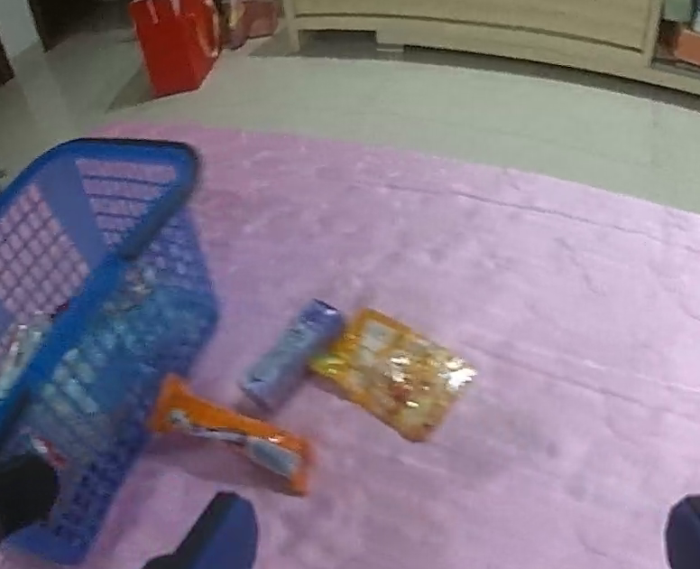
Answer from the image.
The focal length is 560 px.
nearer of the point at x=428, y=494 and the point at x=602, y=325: The point at x=428, y=494.
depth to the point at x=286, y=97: 1.519 metres.
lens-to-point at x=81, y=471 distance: 0.279 metres.
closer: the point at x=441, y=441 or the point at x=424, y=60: The point at x=441, y=441.
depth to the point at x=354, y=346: 0.350 metres.
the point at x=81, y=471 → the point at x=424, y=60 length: 1.524 metres.
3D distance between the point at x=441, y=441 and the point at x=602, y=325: 0.133 metres.
